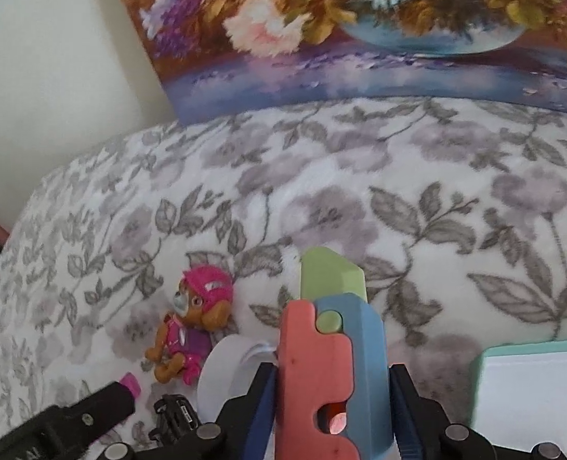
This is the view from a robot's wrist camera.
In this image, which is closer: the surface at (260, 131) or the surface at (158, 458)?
the surface at (158, 458)
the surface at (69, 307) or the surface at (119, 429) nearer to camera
the surface at (119, 429)
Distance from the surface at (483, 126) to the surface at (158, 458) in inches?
approx. 12.3 inches
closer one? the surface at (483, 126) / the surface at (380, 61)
the surface at (483, 126)
